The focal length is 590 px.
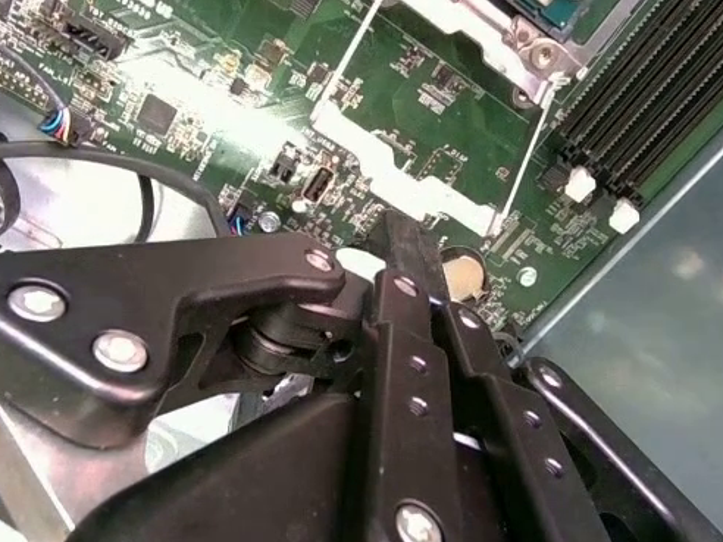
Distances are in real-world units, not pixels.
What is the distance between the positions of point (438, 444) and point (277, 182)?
150 millimetres

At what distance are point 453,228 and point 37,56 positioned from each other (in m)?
0.153

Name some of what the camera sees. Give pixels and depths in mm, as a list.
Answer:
- socket [468,11]: 177 mm

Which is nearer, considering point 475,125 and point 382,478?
point 382,478

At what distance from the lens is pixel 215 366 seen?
105 millimetres

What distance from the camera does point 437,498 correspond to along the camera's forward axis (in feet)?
0.219

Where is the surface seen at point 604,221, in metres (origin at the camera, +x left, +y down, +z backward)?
(-0.090, -0.018, -0.216)

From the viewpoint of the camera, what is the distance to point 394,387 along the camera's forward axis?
84 mm

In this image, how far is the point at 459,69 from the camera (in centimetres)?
19.2

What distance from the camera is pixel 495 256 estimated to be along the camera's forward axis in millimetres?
224

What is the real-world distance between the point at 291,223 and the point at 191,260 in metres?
0.125

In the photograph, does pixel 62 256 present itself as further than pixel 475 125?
No

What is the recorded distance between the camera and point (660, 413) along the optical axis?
0.536 ft

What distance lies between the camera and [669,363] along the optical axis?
17.0cm

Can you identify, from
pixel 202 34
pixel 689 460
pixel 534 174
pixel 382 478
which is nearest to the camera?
pixel 382 478

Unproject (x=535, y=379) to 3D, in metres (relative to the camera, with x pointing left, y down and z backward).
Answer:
(-0.035, 0.022, -0.118)

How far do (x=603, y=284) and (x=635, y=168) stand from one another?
43 millimetres

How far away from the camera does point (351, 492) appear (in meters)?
0.068
